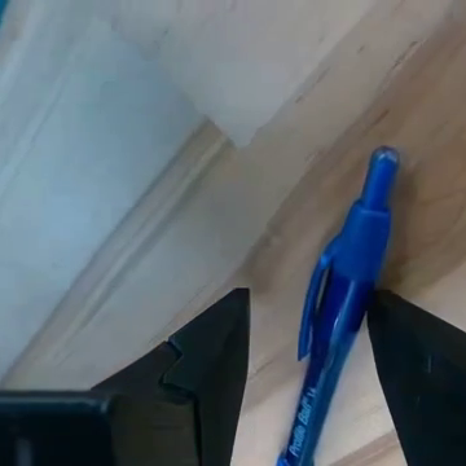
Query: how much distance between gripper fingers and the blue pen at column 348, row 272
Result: 1.6 cm.
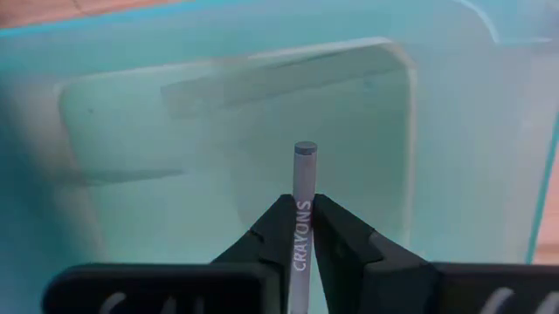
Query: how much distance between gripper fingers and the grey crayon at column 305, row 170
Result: 1.9 cm.
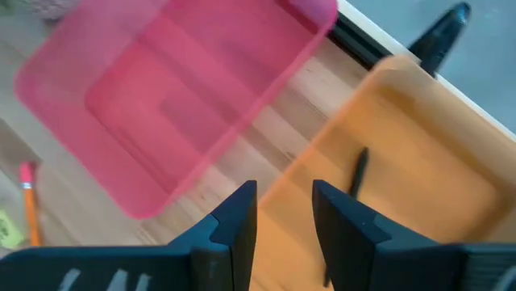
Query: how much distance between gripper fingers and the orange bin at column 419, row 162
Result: 21.9 cm.
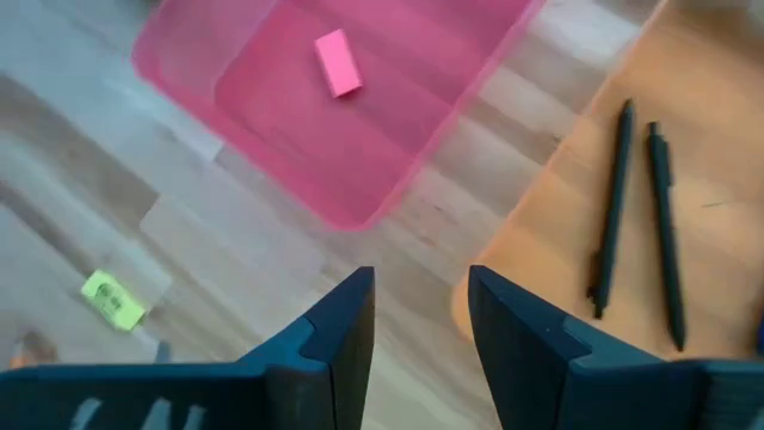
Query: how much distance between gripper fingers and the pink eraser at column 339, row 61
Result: 22.3 cm.
